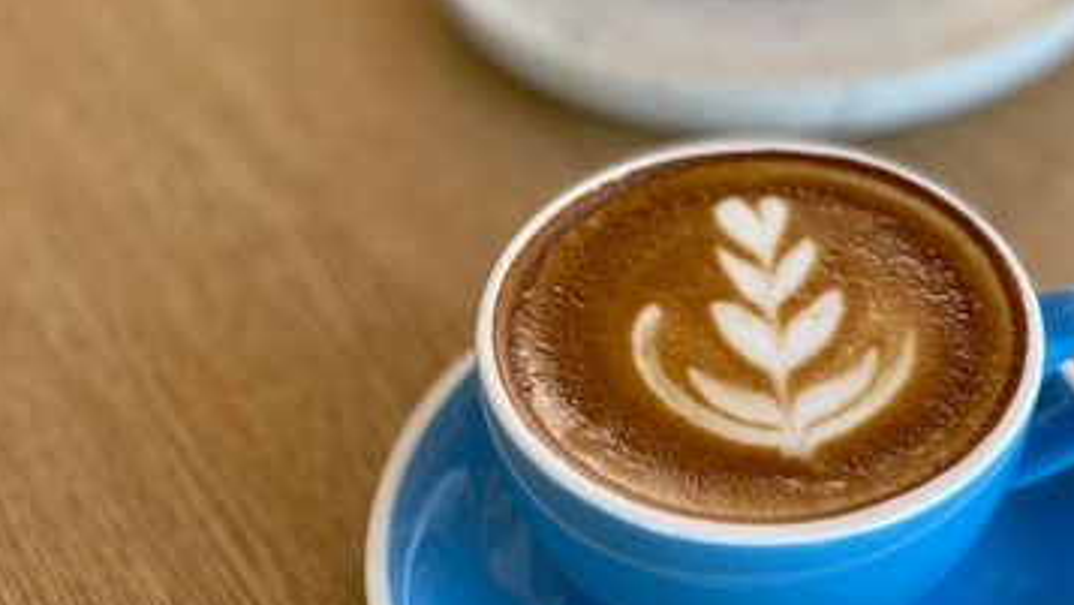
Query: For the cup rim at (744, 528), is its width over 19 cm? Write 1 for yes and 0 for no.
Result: 0
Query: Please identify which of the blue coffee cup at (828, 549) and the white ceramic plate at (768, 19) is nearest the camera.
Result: the blue coffee cup
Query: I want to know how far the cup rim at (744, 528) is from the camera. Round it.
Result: 42 cm
